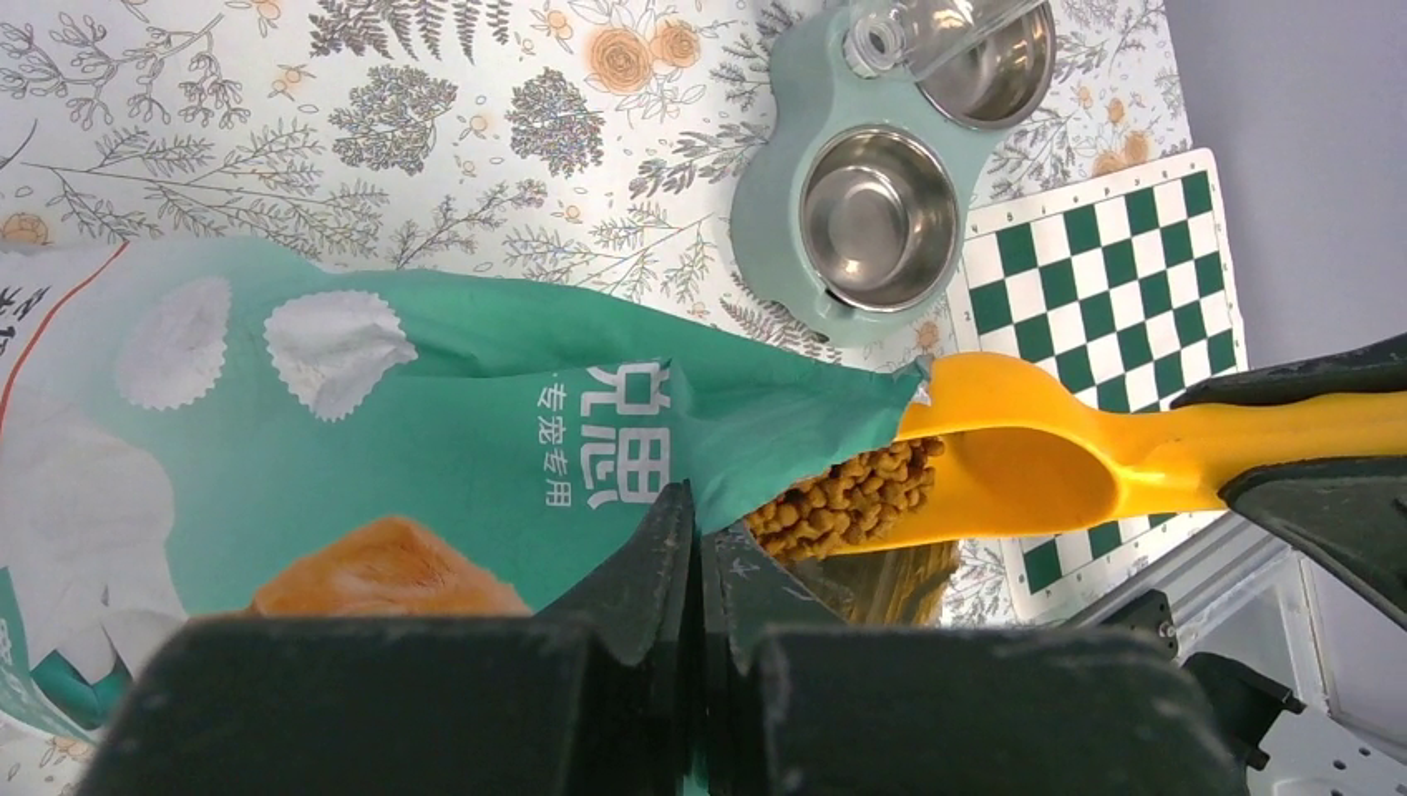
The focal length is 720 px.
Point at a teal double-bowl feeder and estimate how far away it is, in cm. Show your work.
Position in the image: (856, 183)
Opposite edges: (773, 88), (972, 190)
Apparent span = √((972 - 773)² + (190 - 88)²) = 224 px
True span ≈ 15.2 cm
Distance = focal length × true span / apparent span = 720 × 15.2 / 224 = 48.9 cm
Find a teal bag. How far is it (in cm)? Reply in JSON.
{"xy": [261, 402], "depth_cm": 19.1}
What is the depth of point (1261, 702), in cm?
48.5
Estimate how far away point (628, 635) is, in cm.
7.2
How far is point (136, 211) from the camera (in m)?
0.356
